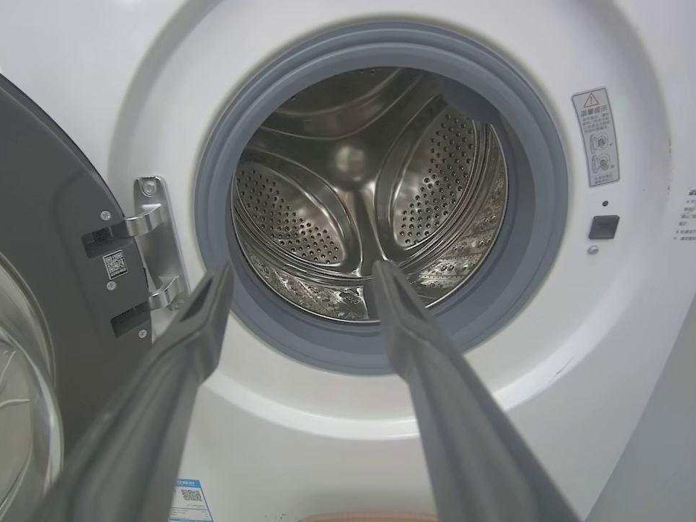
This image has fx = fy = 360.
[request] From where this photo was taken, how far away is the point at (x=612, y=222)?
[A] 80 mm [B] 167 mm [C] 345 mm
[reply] C
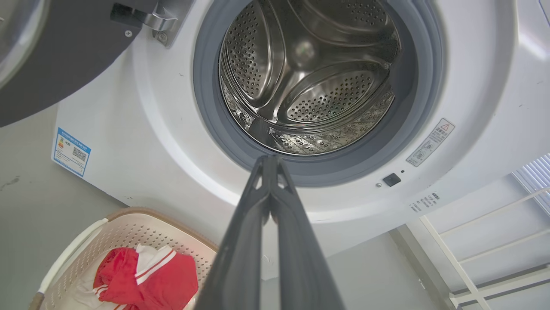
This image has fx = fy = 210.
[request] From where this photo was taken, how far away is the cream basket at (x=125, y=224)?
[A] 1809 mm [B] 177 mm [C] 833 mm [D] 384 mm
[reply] D
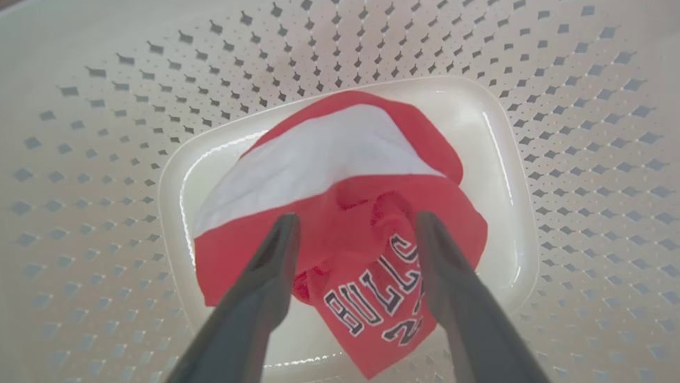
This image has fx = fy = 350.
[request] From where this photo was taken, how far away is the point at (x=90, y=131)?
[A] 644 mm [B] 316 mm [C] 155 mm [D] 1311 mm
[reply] C
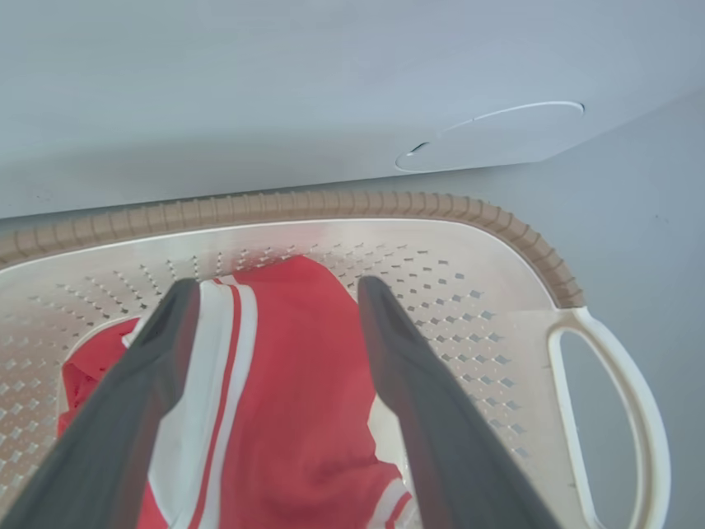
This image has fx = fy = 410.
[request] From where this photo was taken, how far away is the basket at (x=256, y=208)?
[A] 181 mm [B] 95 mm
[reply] A
